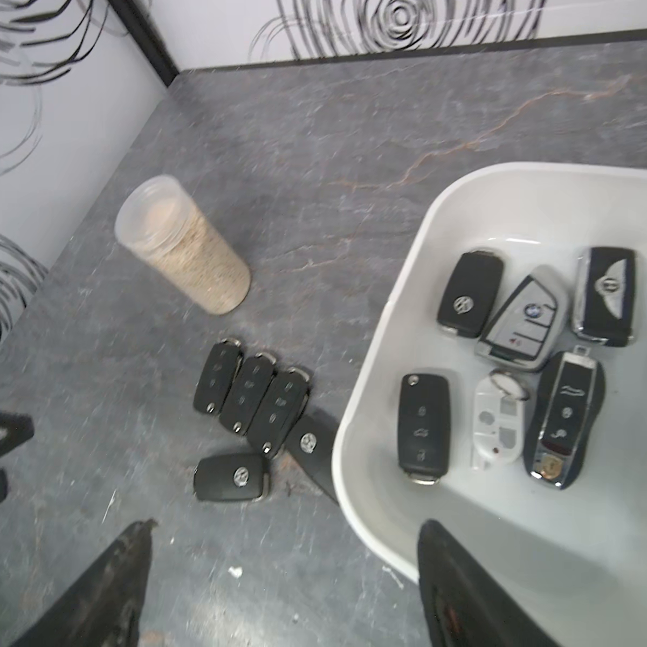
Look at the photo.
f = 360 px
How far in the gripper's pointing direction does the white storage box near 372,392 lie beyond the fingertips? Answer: Roughly 0.128 m ahead of the tips.
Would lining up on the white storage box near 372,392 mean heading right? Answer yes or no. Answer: Yes.
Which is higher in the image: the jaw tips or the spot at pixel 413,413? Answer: In the image, the spot at pixel 413,413 appears higher than the jaw tips.
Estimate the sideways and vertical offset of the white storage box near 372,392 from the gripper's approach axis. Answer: Shift 0.055 m to the right and 0.055 m down.
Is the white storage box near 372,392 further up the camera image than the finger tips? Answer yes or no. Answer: Yes.
